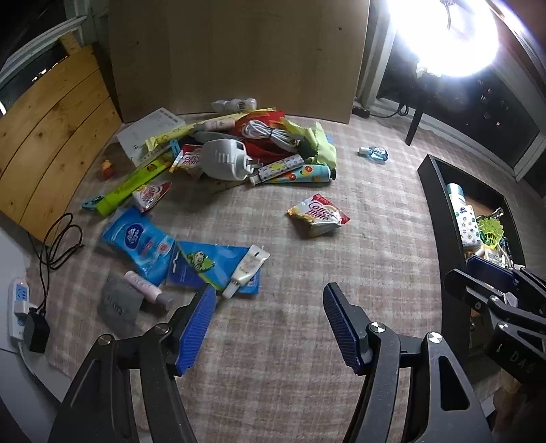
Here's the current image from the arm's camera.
Q1. how far away is pixel (439, 166) from the camera in this shot
Reply in plain English.
A1. From the lens, pixel (439, 166) is about 11.4 inches away.

Q2. how far away is pixel (318, 367) from the camera in this shot
Reply in plain English.
A2. From the lens, pixel (318, 367) is about 7.1 inches away.

Q3. how far away is pixel (278, 59) from the camera in this shot
Reply in plain English.
A3. From the lens, pixel (278, 59) is about 11.5 inches away.

Q4. how far away is pixel (335, 387) from the camera in this shot
Reply in plain English.
A4. From the lens, pixel (335, 387) is about 6.6 inches away.

